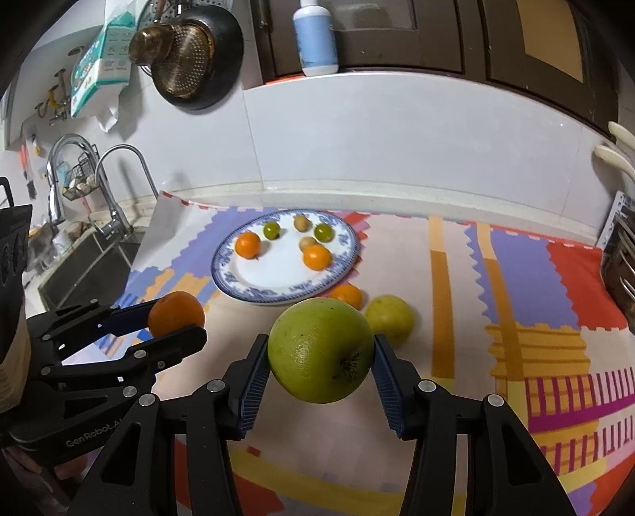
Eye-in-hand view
**Turn this photo 90° to the right: does the big green fruit @ (320, 343) end up above or below the orange @ (177, 310)?**
Below.

**Seen from the camera, does reaching the orange @ (177, 310) from its left put the hand between the big green fruit @ (320, 343) and the orange @ (177, 310)?**
No.

**If a sonar at the camera pinged, whose echo would come back last, the orange @ (177, 310) or the big green fruit @ (320, 343)?**
The orange.

